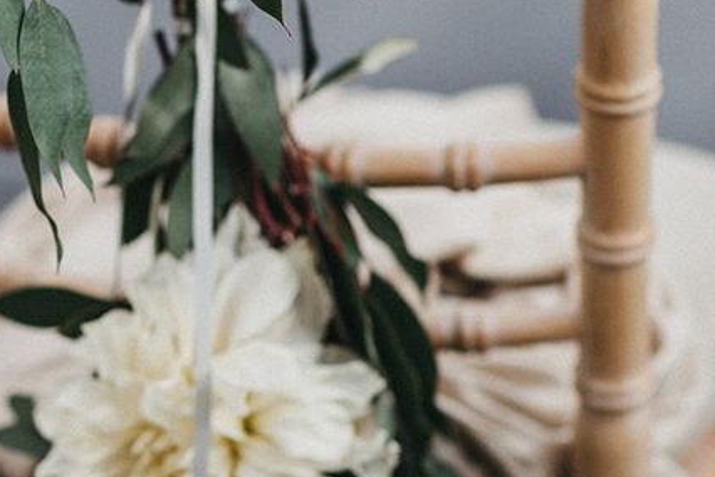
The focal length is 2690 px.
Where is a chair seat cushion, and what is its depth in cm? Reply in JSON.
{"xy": [495, 242], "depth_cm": 148.6}
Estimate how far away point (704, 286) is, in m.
1.528
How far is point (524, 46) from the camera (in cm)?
175.4
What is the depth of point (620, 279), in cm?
126.2
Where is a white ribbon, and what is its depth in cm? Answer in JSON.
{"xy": [202, 242], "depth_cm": 114.2}
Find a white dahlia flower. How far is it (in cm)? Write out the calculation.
Pixel: (250, 400)
Endpoints: (39, 430), (375, 373)
Apparent size = √((375 - 39)² + (430 - 373)²) = 341 px
Actual size ≈ 14.8 cm
Distance from the camera = focal length · actual size / apparent size = 2690 · 14.8 / 341 = 116.8 cm
